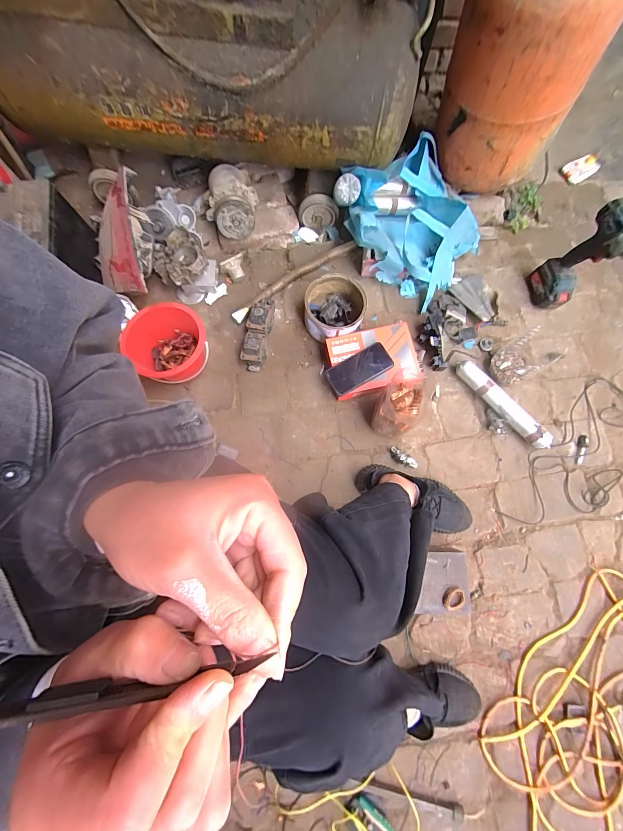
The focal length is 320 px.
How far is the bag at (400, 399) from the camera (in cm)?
74.8
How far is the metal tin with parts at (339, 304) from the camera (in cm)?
84.2
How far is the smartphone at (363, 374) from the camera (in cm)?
78.8
